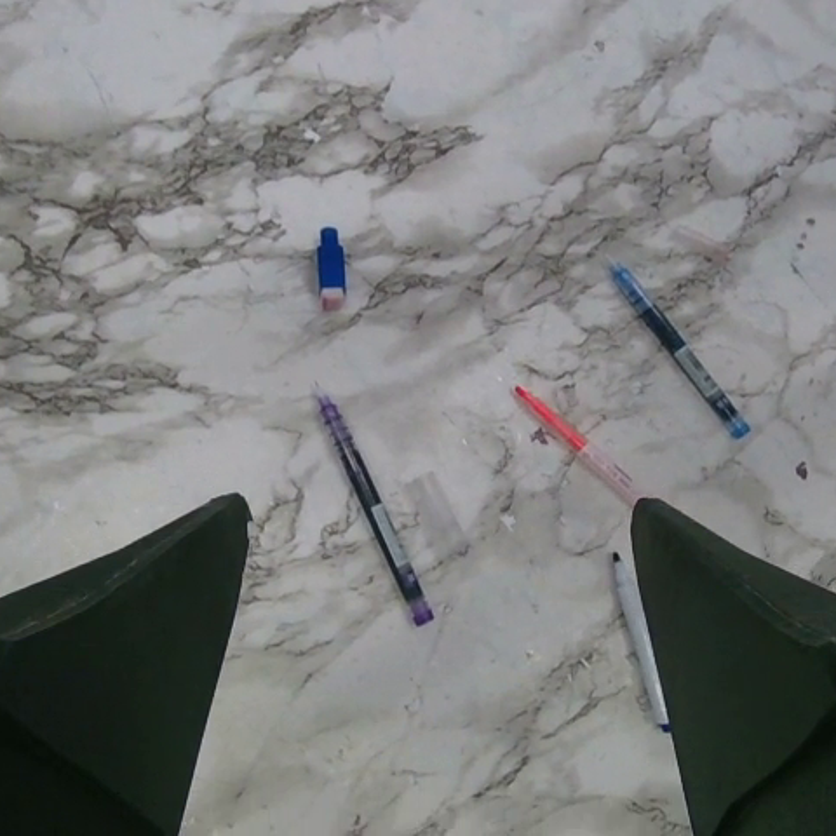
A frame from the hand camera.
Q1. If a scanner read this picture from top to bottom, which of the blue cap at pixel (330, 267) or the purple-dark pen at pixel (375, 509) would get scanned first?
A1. The blue cap.

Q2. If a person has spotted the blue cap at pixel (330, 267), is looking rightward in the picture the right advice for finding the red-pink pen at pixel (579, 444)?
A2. Yes.

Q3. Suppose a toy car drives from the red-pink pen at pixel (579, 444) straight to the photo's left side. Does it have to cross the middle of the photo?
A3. Yes.

